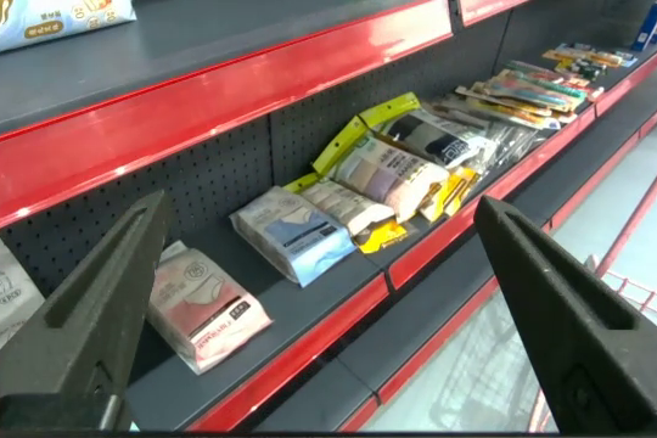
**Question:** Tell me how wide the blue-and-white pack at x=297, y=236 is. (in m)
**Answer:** 0.127 m

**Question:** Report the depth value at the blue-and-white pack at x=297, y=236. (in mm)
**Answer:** 671 mm

